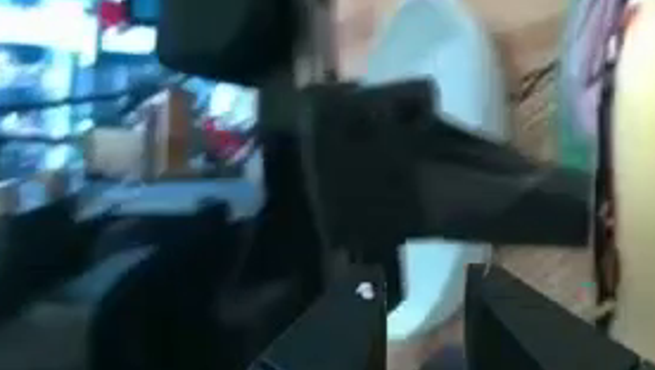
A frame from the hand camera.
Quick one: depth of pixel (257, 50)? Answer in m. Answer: ~0.160 m
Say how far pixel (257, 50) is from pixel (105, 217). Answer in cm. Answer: ~4.5 cm
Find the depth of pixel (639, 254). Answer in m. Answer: ~0.116 m
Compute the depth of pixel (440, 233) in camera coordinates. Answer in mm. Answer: ~156 mm
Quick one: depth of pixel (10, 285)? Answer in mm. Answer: ~127 mm
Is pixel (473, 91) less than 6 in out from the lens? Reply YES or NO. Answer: NO
